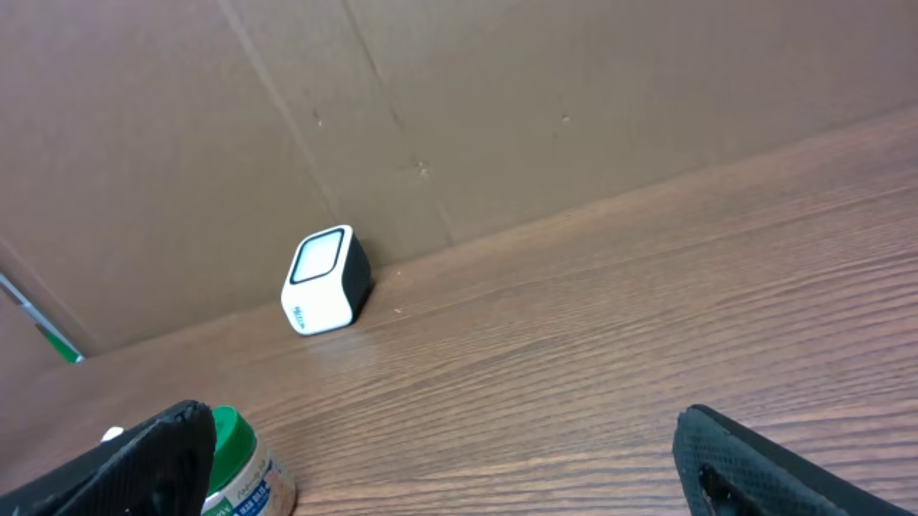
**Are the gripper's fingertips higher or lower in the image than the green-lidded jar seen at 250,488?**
In the image, the gripper's fingertips appear higher than the green-lidded jar seen at 250,488.

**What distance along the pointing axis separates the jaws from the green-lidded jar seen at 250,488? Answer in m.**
0.145 m in the pointing direction.

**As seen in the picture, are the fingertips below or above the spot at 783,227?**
In the picture, the fingertips are below the spot at 783,227.

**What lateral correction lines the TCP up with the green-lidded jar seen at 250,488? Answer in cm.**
13.9 cm left, approximately.

